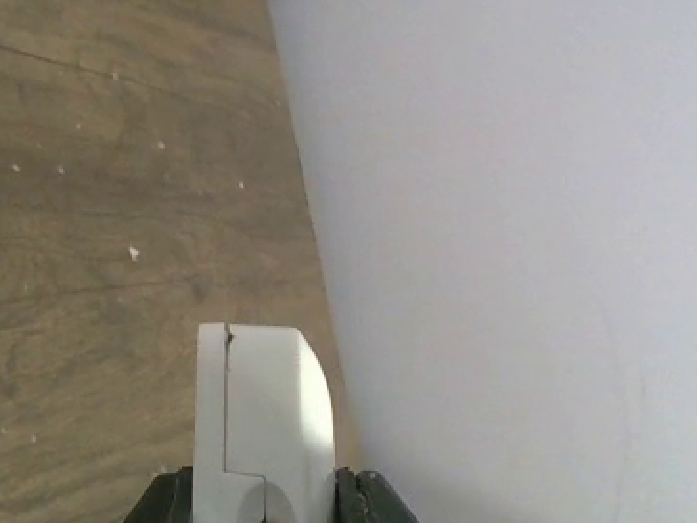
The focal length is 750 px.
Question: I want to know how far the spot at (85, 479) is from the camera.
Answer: 334 millimetres.

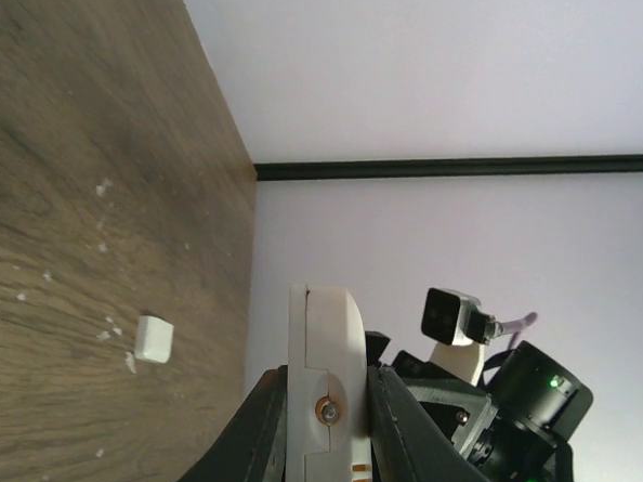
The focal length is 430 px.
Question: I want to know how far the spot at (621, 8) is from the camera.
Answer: 551 millimetres.

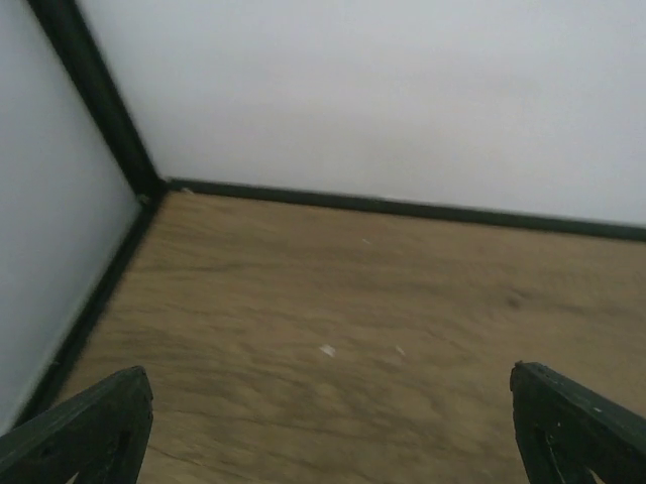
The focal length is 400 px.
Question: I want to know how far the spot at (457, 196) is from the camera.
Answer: 451 millimetres.

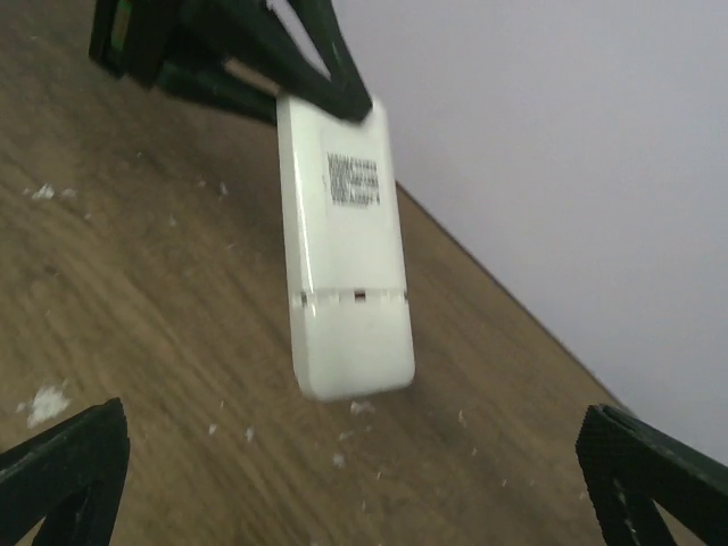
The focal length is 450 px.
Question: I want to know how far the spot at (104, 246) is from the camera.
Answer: 312 millimetres.

